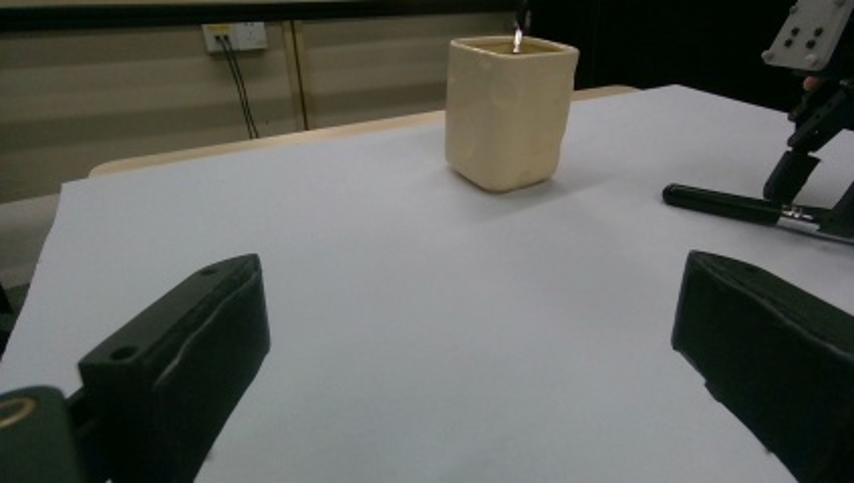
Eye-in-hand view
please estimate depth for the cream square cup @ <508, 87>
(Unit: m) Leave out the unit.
0.309
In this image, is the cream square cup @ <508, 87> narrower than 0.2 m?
Yep
